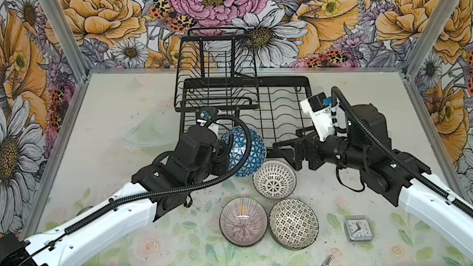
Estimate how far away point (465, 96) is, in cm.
99.7
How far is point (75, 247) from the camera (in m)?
0.454
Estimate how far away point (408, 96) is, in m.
1.179
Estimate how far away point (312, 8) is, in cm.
109.1
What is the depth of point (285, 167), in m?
0.936
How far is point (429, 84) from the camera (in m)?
1.180
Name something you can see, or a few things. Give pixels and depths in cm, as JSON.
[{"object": "purple striped bowl", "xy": [243, 221], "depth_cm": 86.7}, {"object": "black white dotted bowl", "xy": [294, 224], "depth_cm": 85.8}, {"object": "small clear square clock", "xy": [358, 229], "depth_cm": 85.8}]
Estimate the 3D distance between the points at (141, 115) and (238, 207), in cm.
45.7
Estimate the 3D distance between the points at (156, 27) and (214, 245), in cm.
69.7
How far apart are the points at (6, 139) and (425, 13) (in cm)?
126.6
